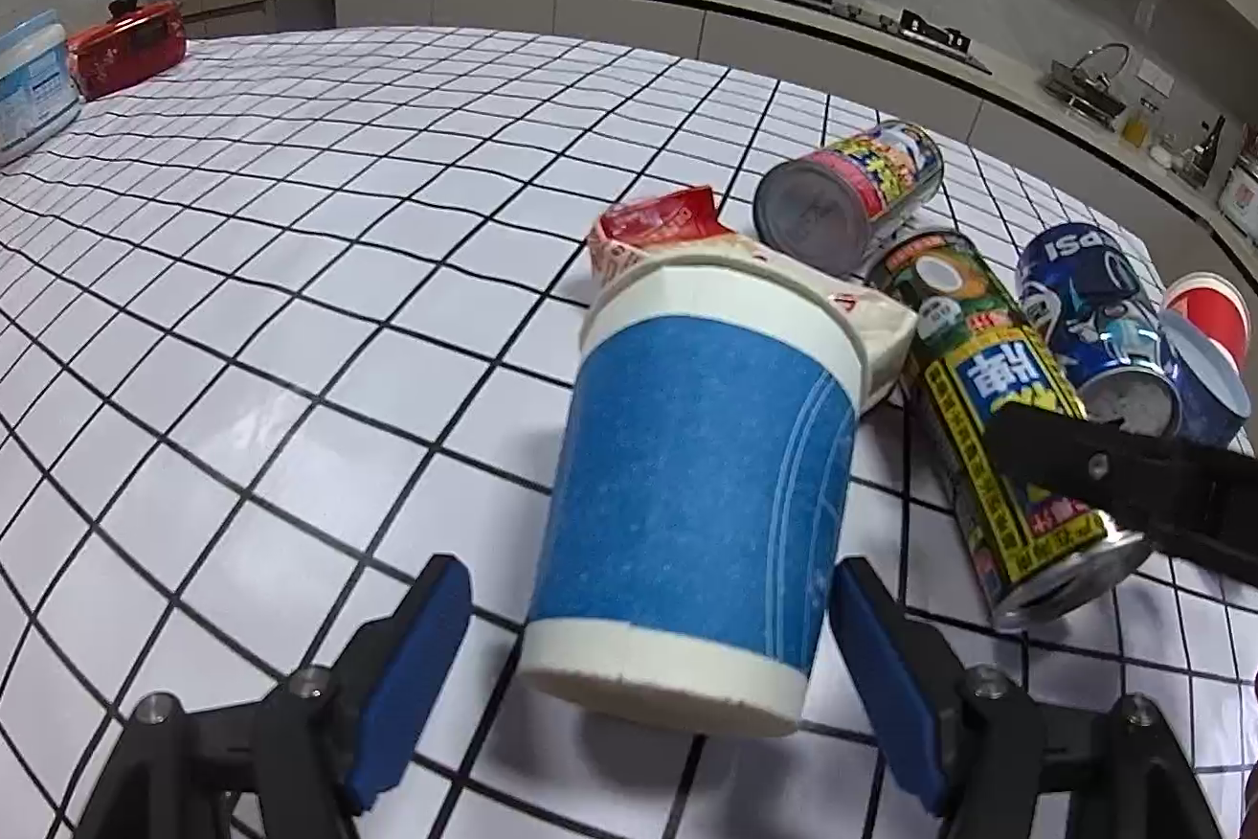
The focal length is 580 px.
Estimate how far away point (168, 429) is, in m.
0.14
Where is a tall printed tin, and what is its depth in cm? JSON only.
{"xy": [1044, 551], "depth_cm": 11.6}
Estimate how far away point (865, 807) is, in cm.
10.5
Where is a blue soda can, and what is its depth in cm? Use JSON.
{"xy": [1082, 295], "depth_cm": 17.7}
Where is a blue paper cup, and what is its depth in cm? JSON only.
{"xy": [705, 460], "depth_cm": 9.5}
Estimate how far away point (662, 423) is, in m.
0.10
